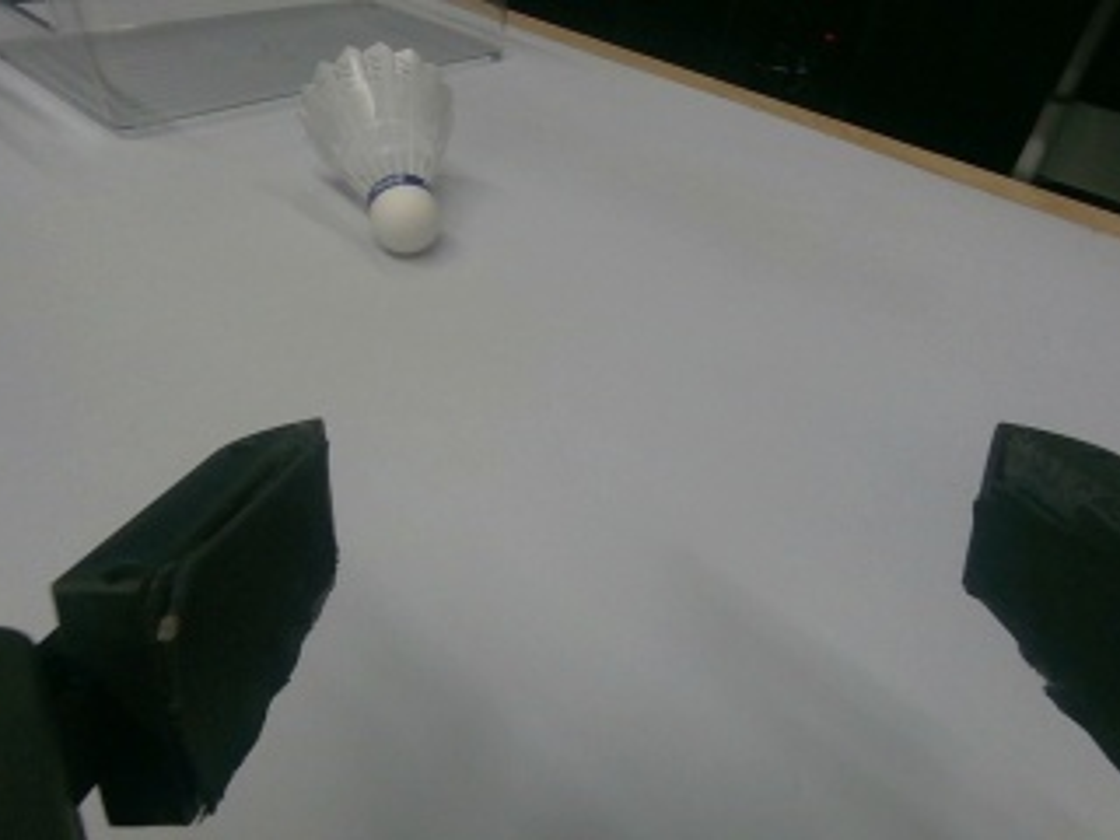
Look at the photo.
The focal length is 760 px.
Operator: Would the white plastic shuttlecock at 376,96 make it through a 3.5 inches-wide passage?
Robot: yes
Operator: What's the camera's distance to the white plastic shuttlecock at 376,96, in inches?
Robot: 11.5 inches
